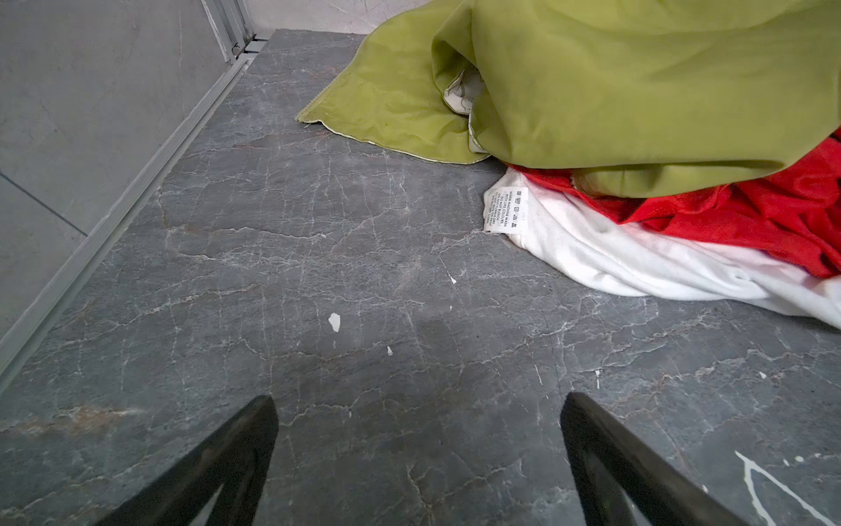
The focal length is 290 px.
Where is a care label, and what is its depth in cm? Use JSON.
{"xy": [506, 203], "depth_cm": 18.8}
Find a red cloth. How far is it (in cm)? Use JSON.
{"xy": [766, 214], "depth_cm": 15.9}
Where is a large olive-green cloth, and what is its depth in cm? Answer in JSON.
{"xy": [667, 95], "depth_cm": 13.1}
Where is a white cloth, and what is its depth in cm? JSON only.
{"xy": [623, 260], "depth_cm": 16.7}
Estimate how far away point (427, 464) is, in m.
0.130
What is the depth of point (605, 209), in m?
0.182
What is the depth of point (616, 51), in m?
0.148
